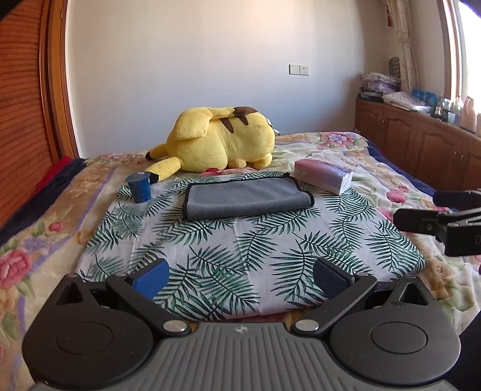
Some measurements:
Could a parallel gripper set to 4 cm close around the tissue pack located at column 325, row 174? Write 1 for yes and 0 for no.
0

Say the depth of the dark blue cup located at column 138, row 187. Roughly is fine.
51 cm

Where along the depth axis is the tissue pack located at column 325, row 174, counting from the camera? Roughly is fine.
56 cm

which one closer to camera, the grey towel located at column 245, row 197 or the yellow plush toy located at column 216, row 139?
the grey towel

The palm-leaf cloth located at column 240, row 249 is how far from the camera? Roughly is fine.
39 cm

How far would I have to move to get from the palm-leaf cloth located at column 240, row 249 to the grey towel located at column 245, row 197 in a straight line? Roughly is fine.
18 cm

